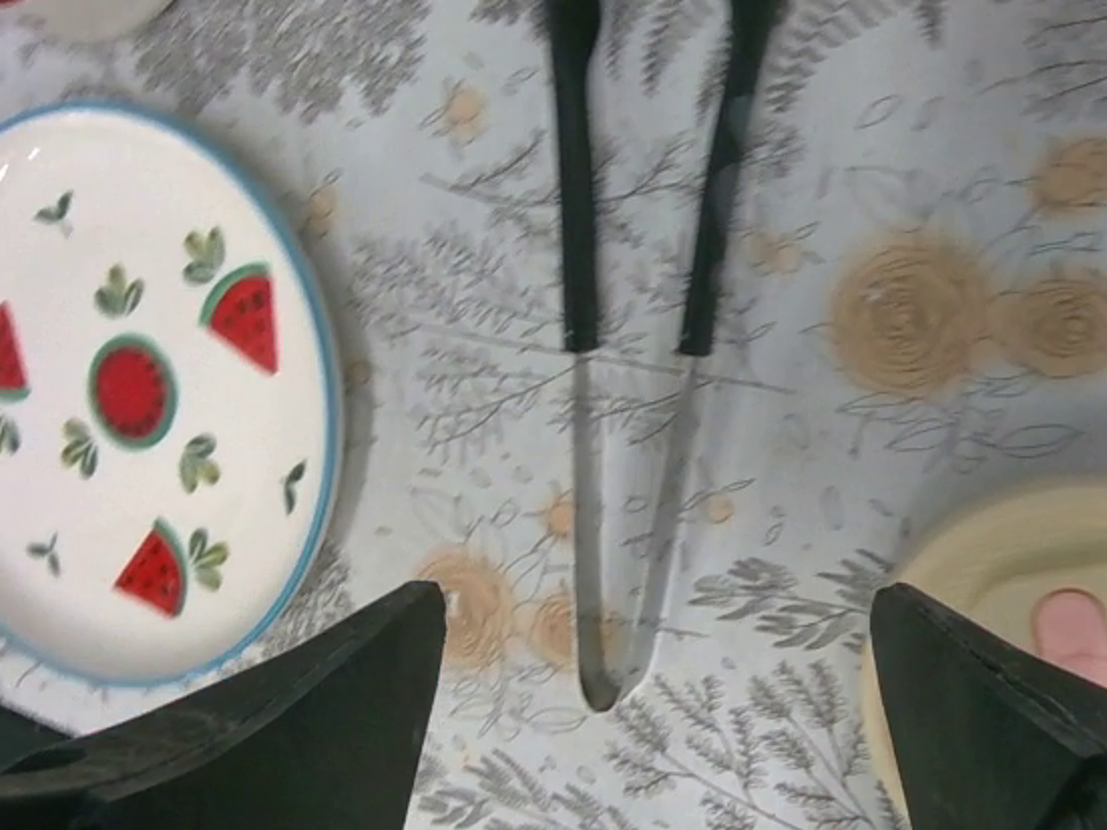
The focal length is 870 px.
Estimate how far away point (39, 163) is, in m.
0.309
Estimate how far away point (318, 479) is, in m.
0.292
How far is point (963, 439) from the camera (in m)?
0.242
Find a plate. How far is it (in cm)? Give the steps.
Position in the image: (111, 360)
Opposite edges: (43, 109), (184, 674)
Size in pixels = √((184 - 43)² + (674 - 109)²) = 582 px
Actual size ≈ 20.5 cm
Distance = focal length × actual size / size in pixels = 870 × 20.5 / 582 = 30.6 cm
